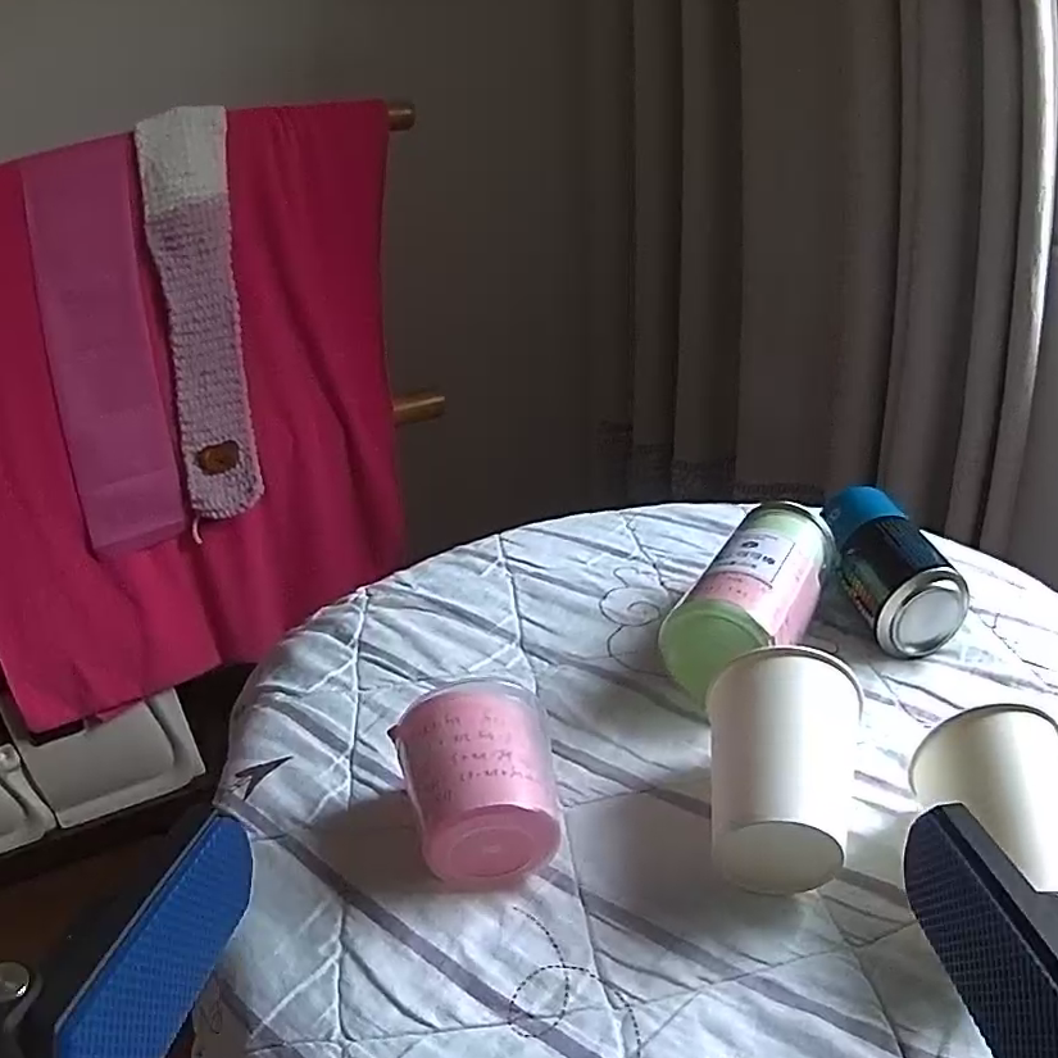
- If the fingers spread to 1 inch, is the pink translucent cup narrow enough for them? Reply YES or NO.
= NO
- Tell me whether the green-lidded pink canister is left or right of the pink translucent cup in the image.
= right
